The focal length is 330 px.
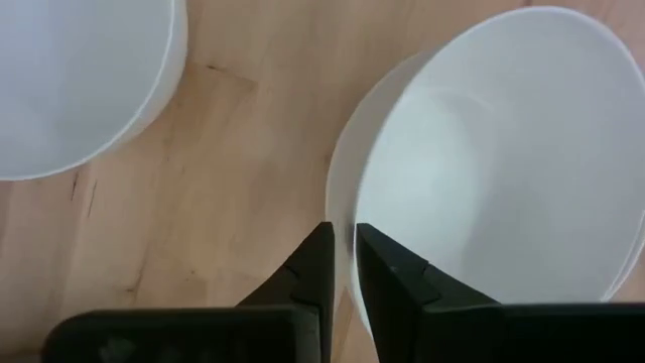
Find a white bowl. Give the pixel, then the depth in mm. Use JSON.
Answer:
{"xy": [495, 160], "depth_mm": 195}

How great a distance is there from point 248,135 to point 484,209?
0.499 feet

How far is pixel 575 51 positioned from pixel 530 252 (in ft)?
0.355

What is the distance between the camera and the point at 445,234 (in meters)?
0.198

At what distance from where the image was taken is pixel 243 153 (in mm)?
204

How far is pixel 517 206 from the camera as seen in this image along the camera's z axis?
19.4cm

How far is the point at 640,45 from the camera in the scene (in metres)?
0.203

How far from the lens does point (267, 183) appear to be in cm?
20.7

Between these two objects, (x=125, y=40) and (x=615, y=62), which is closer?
(x=615, y=62)

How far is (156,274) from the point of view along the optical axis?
21.3cm

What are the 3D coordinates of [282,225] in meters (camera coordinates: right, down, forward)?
(-0.024, 0.029, 0.211)

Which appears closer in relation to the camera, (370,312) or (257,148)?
(370,312)

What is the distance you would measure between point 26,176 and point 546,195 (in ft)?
0.867

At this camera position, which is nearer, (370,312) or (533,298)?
(370,312)

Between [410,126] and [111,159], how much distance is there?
182mm

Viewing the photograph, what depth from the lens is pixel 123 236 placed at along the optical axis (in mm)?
209

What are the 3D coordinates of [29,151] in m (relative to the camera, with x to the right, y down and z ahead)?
(-0.147, -0.014, 0.163)

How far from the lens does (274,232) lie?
0.694 ft
